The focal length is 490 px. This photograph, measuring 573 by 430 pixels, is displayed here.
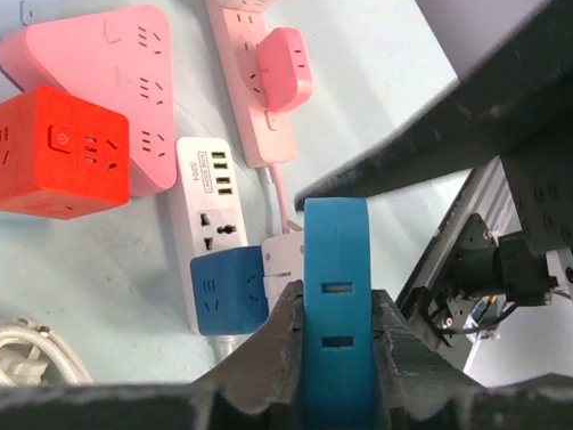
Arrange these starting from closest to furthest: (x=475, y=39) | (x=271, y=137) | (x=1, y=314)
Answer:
(x=1, y=314) → (x=271, y=137) → (x=475, y=39)

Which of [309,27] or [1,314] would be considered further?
[309,27]

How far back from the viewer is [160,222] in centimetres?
41.2

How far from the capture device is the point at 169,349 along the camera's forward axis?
0.394 m

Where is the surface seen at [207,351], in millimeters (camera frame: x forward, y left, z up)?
(412, 64, -113)

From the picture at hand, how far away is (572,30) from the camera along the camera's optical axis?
0.334ft

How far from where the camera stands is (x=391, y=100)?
627 mm

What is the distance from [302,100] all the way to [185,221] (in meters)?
0.146

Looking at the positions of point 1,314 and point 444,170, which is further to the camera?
point 1,314

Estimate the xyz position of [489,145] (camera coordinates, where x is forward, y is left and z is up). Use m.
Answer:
(0.143, -0.062, 0.021)

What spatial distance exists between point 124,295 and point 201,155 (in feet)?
0.406

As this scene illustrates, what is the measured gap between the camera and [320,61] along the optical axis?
56.3 cm

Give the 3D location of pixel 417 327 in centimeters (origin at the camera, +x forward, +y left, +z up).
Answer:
(56.0, -15.5, -13.3)

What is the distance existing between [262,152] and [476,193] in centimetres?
38.5

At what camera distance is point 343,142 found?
0.559 m

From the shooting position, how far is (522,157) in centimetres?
15.8

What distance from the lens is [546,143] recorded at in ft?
0.477

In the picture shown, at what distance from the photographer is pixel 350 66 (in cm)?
59.2

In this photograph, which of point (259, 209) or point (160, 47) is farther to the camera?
point (259, 209)

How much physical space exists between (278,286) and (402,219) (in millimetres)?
308

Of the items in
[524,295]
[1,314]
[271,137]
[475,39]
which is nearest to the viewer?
[1,314]

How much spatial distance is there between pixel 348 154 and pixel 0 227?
0.342 meters

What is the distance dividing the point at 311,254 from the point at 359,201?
0.019m
